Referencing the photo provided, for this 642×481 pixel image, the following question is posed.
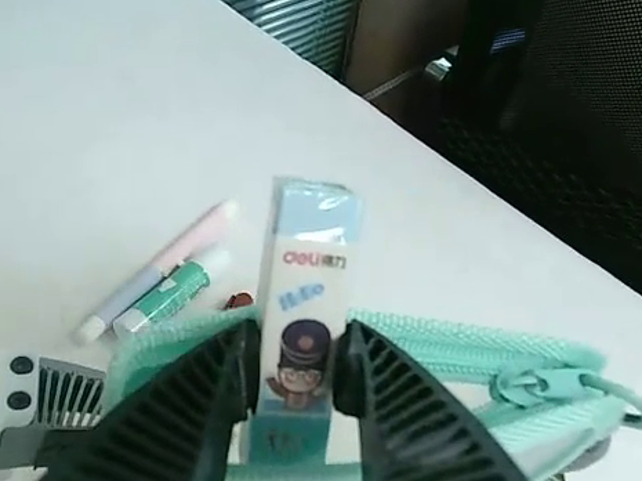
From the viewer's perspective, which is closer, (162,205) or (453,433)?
(453,433)

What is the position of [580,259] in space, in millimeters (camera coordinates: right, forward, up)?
(201, 484, -14)

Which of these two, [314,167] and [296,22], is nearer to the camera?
[314,167]

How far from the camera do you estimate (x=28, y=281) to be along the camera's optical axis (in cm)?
35.5

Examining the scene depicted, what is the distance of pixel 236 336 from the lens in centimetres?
12.7

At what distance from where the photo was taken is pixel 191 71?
50.0cm

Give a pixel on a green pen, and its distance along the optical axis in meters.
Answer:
[166, 299], 0.363 meters

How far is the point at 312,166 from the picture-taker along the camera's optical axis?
18.52 inches

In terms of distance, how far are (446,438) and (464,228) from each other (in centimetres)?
38.7

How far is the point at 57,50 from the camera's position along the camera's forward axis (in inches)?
18.74

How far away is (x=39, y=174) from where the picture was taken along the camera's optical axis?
1.318 feet

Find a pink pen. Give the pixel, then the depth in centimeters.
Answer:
(160, 268), 37.7 centimeters

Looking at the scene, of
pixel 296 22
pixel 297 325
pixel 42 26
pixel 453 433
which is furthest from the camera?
pixel 296 22

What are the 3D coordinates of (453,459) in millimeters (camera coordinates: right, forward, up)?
(20, 94, -33)

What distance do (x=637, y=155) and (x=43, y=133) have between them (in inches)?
22.80

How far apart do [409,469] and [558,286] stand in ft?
1.320

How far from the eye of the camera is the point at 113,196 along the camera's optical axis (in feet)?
1.330

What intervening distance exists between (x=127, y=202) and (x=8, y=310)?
10.0cm

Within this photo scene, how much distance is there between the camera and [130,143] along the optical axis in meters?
0.437

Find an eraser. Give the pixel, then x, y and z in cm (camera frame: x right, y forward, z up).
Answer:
(311, 252), at (-0.2, 12.9, -0.2)
